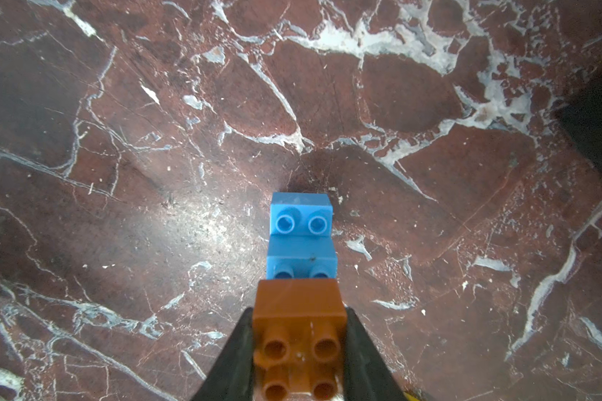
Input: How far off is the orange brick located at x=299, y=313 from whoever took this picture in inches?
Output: 3 in
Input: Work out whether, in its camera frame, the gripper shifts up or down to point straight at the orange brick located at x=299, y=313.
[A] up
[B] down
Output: A
